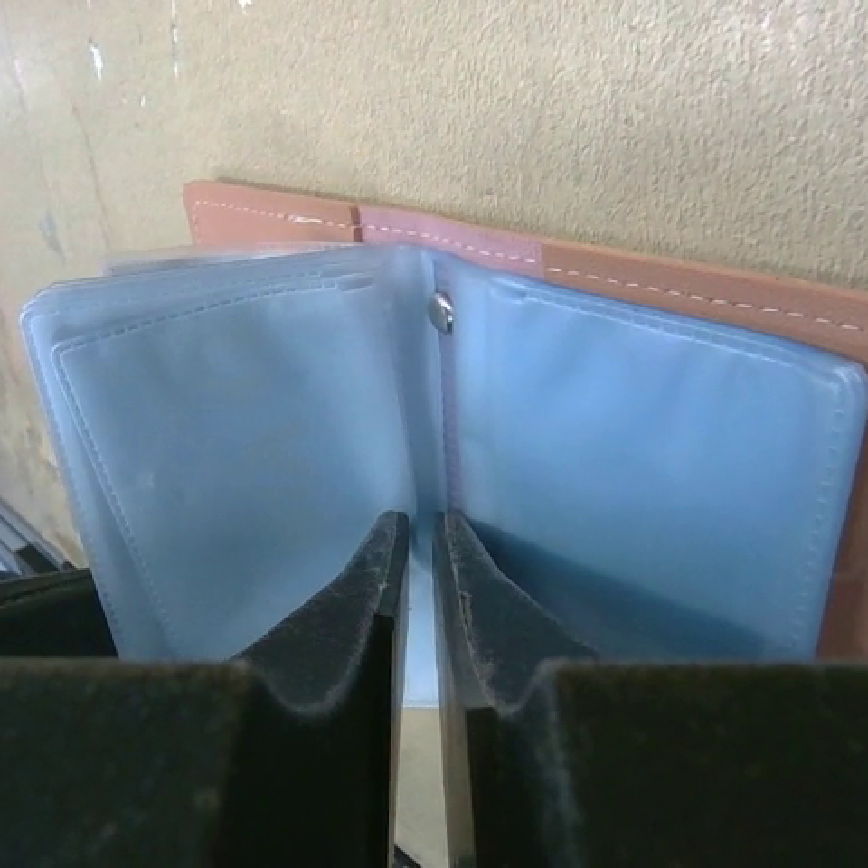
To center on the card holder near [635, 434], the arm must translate right.
